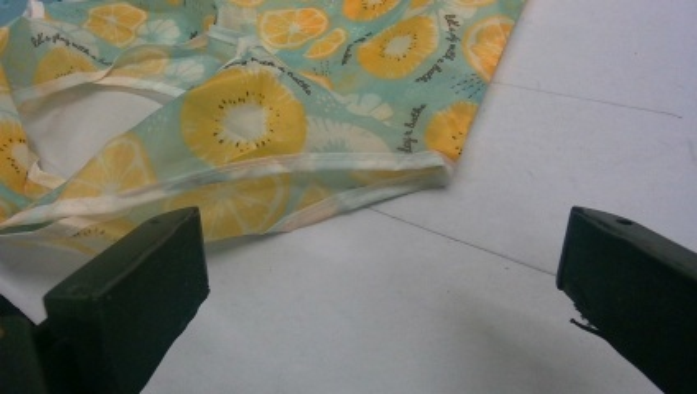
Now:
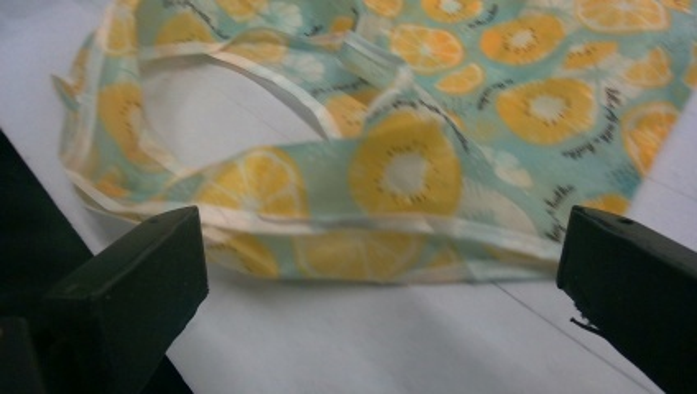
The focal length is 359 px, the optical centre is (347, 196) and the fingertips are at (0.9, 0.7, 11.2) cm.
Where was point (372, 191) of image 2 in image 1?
[212, 143]
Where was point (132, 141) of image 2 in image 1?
[19, 175]
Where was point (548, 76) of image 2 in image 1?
[398, 19]
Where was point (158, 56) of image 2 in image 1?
[41, 94]
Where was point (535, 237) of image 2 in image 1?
[387, 153]
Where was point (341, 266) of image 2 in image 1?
[213, 226]
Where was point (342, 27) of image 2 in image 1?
[208, 24]
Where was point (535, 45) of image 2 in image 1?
out of view
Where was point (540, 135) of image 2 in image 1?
[395, 70]
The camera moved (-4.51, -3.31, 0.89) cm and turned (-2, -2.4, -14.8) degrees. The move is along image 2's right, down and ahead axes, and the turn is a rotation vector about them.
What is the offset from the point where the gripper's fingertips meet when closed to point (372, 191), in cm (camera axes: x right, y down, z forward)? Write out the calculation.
In image 1: (212, 143)
Lens distortion: small
Corrected for the turn = (212, 143) rotated by (2, 2.4, 14.8) degrees = (247, 100)
Disparity in x = 247 − 372 = -125 px
Pixels from centre = 247 − 347 = -100 px
Depth = (focal length × move right − pixels from centre × move ahead) / disparity = (359 × (-4.51) − (-100) × 0.89) / (-125) = (-1619.09 − (-89)) / (-125) = -1530.09 / (-125) = 12.2 cm
Right of the camera = (x − centre x) × depth / focal length = (372 − 347) × 12.2 / 359 = 0.8 cm
Down from the camera = (y − centre y) × depth / focal length = (191 − 196) × 12.2 / 359 = -0.2 cm
From the fingertips = (right, down, depth) − fingertips = (0.8, -0.2, 12.2) − (0.9, 0.7, 11.2) = (-0.1, -0.9, 1.0) cm
Between the fingers? maybe
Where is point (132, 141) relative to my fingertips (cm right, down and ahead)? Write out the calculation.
In image 1: (19, 175)
Lens distortion: small
Corrected for the turn = (19, 175) rotated by (2, 2.4, 14.8) degrees = (61, 85)
Disparity in x = 61 − 132 = -71 px
Pixels from centre = 61 − 347 = -286 px
Depth = (focal length × move right − pixels from centre × move ahead) / disparity = (359 × (-4.51) − (-286) × 0.89) / (-71) = (-1619.09 − (-254.54)) / (-71) = -1364.55 / (-71) = 19.2 cm
Right of the camera = (x − centre x) × depth / focal length = (132 − 347) × 19.2 / 359 = -11.5 cm
Down from the camera = (y − centre y) × depth / focal length = (141 − 196) × 19.2 / 359 = -2.9 cm
From the fingertips = (right, down, depth) − fingertips = (-11.5, -2.9, 19.2) − (0.9, 0.7, 11.2) = (-12.4, -3.6, 8.0) cm
Between the fingers? no
